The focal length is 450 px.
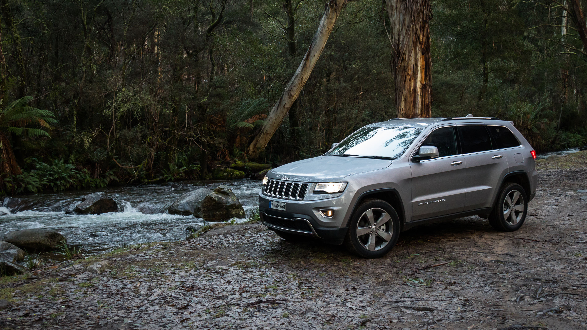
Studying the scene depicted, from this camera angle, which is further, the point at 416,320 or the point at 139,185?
the point at 139,185

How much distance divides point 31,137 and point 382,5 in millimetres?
14703

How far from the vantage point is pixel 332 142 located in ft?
68.7

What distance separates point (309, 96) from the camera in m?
21.1

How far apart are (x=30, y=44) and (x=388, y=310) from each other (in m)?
21.9

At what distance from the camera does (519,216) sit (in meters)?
7.48

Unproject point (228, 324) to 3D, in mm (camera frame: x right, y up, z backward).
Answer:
(-593, -1453, -4086)

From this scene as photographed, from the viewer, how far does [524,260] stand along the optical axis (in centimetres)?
587

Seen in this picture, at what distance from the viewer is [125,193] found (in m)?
15.1

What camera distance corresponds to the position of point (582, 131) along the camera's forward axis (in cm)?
3509

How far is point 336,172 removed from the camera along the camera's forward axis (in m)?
5.79

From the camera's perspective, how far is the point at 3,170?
14.6 meters

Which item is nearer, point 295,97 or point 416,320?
point 416,320

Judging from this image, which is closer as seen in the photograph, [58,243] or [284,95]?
[58,243]

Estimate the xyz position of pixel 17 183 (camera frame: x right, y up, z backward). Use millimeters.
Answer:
(-9030, -605, -14703)

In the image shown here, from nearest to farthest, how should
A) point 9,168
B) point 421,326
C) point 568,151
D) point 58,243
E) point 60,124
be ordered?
1. point 421,326
2. point 58,243
3. point 9,168
4. point 60,124
5. point 568,151

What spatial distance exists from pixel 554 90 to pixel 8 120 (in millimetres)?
37010

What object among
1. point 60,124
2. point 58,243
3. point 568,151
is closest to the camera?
point 58,243

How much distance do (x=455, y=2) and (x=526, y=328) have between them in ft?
91.2

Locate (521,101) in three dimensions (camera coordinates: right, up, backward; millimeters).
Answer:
(15243, 4233, -30000)

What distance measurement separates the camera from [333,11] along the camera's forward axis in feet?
59.7

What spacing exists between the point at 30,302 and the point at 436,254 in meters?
4.96

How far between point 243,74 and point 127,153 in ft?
21.6
